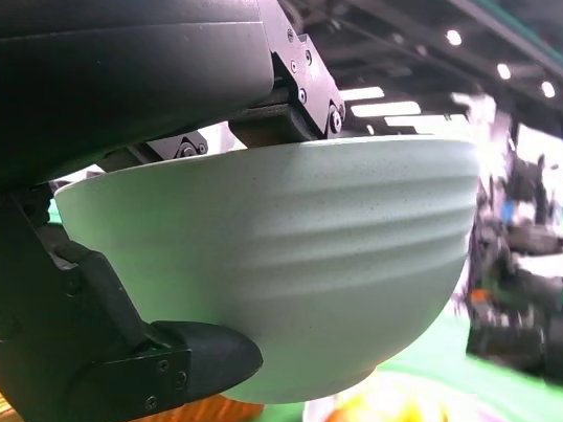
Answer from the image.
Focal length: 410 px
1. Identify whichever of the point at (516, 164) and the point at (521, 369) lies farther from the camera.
the point at (516, 164)
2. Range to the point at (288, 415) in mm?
392 mm
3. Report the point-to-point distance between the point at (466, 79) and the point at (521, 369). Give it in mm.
5889 mm
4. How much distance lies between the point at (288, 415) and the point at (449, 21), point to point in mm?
5461 mm
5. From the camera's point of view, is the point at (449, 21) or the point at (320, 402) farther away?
the point at (449, 21)
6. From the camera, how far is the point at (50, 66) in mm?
51 mm
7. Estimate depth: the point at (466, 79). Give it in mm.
5395 mm
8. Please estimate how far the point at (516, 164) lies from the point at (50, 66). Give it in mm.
3996 mm
